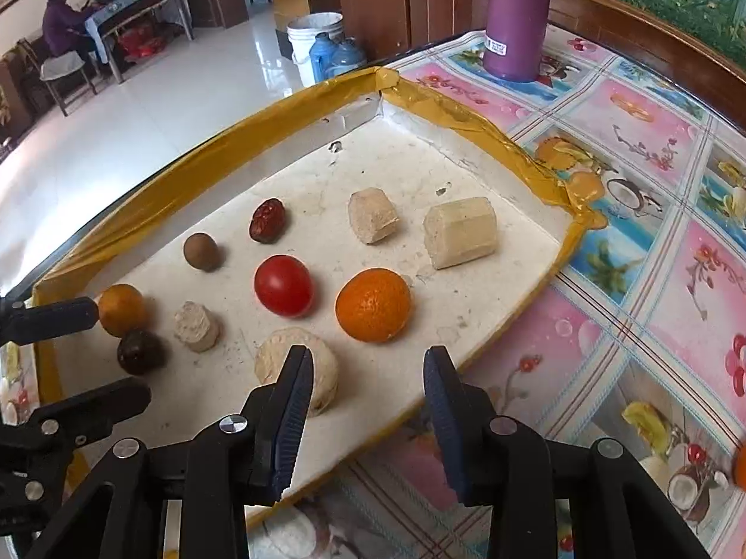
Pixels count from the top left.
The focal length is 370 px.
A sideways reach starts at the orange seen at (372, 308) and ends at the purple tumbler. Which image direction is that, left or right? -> Right
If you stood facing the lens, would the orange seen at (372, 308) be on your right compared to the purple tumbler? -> Yes
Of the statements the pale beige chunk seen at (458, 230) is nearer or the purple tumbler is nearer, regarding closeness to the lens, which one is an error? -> The purple tumbler is nearer
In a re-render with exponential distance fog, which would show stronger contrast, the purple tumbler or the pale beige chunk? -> The pale beige chunk
